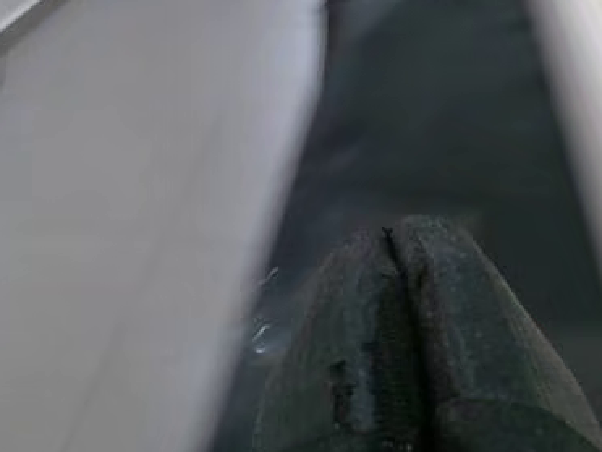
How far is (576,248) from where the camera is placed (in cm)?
24.8

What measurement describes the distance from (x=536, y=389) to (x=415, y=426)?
0.012 m

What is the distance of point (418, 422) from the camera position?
0.064 meters

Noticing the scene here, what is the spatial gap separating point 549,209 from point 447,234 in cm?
19.9

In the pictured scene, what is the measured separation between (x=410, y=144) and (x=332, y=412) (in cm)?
24.9

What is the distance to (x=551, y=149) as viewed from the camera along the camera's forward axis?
0.300 metres

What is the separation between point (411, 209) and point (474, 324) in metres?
0.201

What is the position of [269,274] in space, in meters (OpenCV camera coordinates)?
(-0.012, 0.019, 0.260)

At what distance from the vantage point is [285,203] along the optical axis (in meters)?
0.290

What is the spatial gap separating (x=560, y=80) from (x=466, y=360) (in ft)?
1.069

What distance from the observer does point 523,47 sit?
382 mm

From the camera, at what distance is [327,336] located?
0.237 feet

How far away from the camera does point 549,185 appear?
27.9 cm

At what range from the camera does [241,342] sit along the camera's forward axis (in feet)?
0.784

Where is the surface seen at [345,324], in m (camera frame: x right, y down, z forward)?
(0.005, 0.011, 0.072)

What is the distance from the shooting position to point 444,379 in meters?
0.065

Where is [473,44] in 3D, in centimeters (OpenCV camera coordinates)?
(10.2, -10.7, 38.3)
